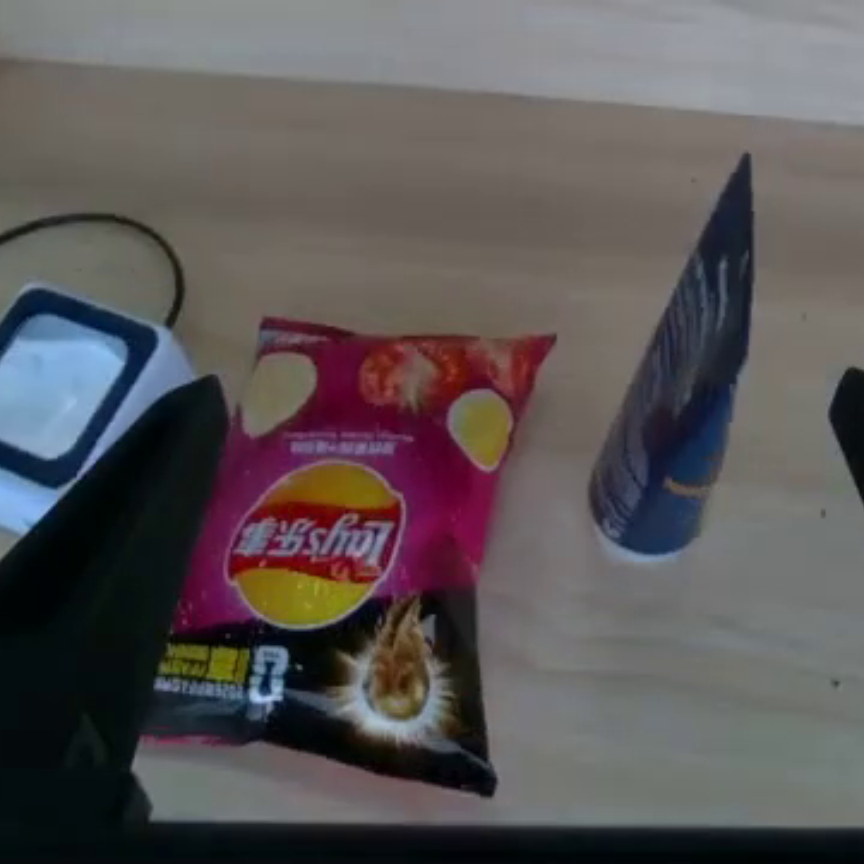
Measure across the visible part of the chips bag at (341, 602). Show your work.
Physical span ≈ 20.0 cm
Edge pixels: (322, 755), (376, 336)
Apparent span = √((376 - 322)² + (755 - 336)²) = 422 px
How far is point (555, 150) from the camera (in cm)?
54.4
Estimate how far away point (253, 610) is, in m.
0.324
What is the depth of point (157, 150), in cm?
55.9
